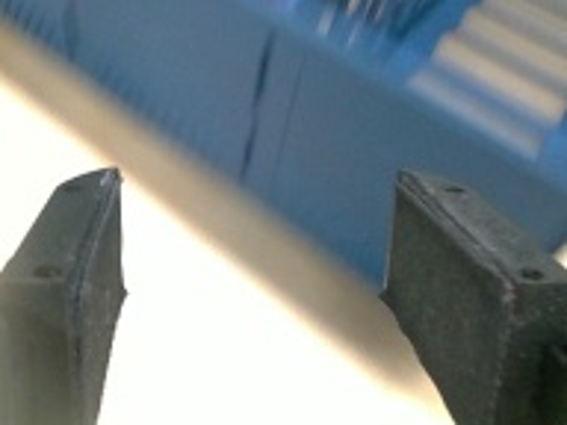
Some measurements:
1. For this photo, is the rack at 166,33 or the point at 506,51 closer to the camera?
the rack at 166,33
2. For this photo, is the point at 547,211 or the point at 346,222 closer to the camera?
the point at 547,211
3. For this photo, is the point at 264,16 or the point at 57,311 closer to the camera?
the point at 57,311
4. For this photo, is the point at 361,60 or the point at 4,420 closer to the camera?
the point at 4,420
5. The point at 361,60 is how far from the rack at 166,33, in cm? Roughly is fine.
around 7 cm
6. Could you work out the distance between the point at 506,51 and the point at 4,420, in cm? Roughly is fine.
around 29 cm
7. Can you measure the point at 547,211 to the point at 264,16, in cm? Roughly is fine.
around 8 cm
